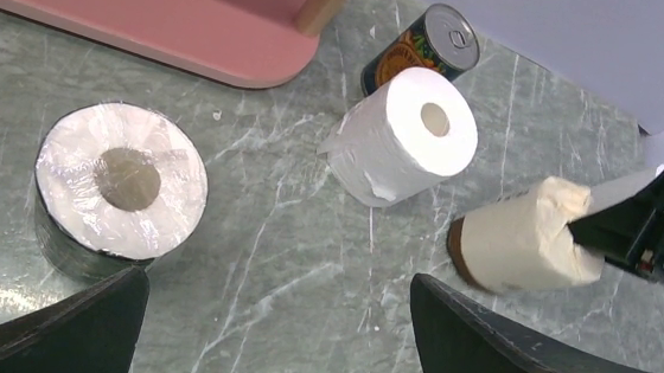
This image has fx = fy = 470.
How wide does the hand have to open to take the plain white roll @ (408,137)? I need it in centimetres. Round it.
10
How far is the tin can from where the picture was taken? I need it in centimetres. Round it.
45
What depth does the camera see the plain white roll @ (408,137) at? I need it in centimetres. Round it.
40
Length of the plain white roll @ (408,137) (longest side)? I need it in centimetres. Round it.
14
